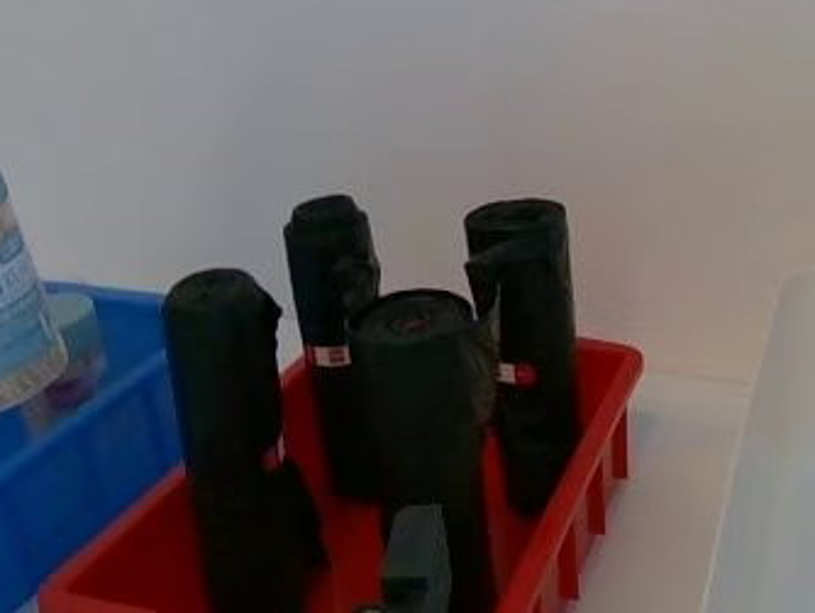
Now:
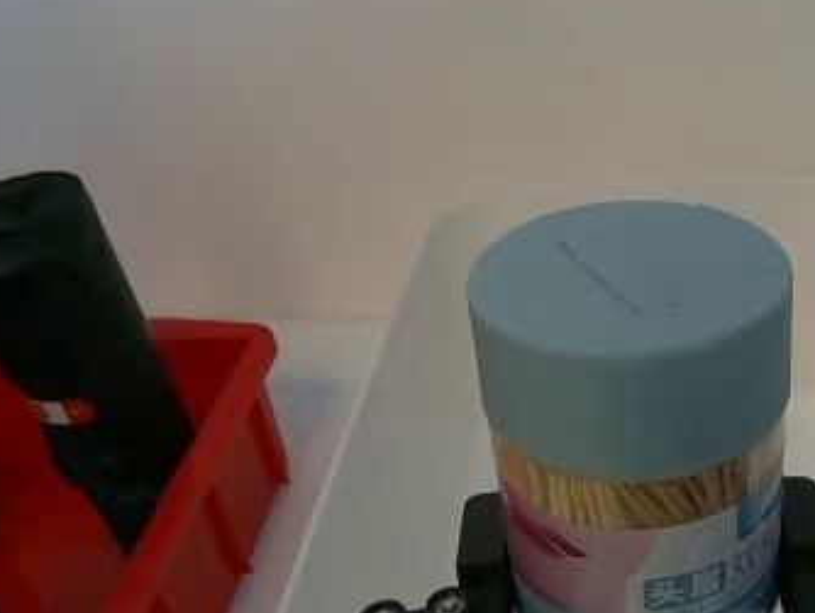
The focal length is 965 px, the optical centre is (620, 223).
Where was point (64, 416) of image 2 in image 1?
[513, 376]
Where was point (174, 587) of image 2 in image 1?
[574, 517]
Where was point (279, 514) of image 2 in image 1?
[620, 502]
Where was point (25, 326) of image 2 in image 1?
[514, 301]
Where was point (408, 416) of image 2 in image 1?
[766, 418]
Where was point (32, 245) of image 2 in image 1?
[535, 243]
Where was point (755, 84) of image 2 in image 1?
out of view
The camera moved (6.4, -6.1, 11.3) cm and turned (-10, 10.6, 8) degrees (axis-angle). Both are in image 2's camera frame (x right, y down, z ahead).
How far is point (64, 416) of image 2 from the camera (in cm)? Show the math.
Match in image 1: (513, 376)
Lens distortion: small
Corrected for the turn = (513, 376) rotated by (10, -10.6, -8) degrees = (341, 235)
Disparity in x = 341 − 64 = 277 px
Pixels from centre = 341 − 620 = -279 px
Depth = (focal length × move right − pixels from centre × move ahead) ÷ disparity = (965 × 6.4 − (-279) × 11.3) ÷ 277 = (6176 − (-3152.7)) ÷ 277 = 9328.7 ÷ 277 = 33.7 cm
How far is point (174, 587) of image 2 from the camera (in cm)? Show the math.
Match in image 1: (574, 517)
Lens distortion: small
Corrected for the turn = (574, 517) rotated by (10, -10.6, -8) degrees = (426, 361)
Disparity in x = 426 − 174 = 252 px
Pixels from centre = 426 − 620 = -194 px
Depth = (focal length × move right − pixels from centre × move ahead) ÷ disparity = (965 × 6.4 − (-194) × 11.3) ÷ 252 = (6176 − (-2192.2)) ÷ 252 = 8368.2 ÷ 252 = 33.2 cm
